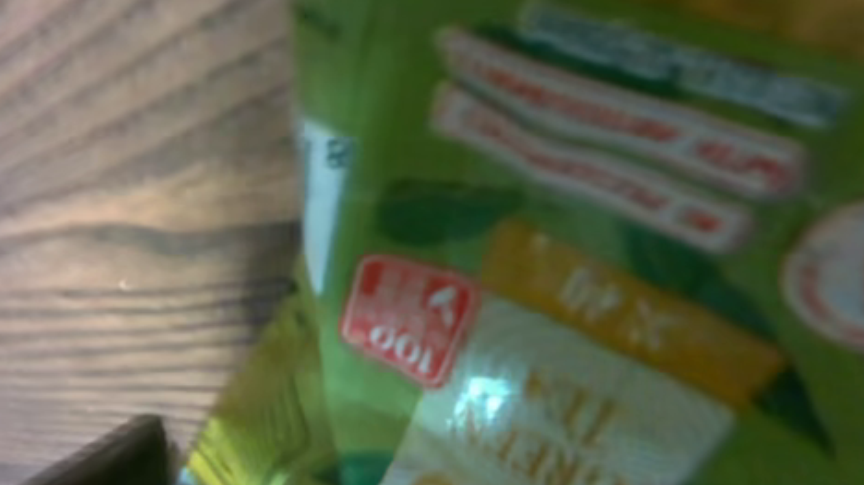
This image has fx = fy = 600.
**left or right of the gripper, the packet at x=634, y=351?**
My answer: right.

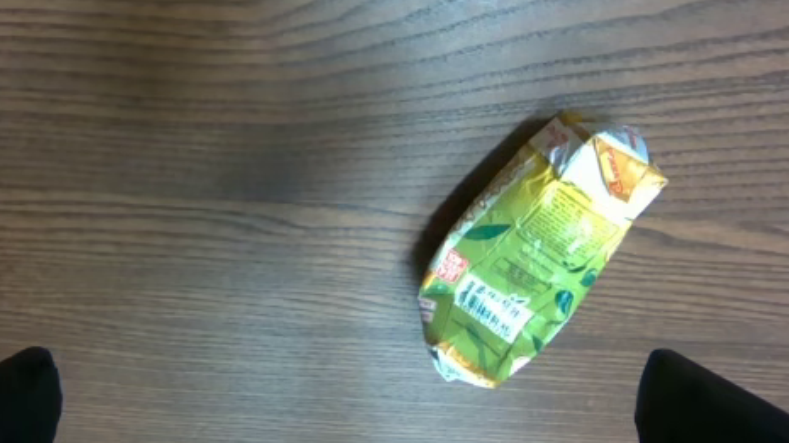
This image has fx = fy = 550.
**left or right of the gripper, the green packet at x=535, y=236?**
My answer: right.

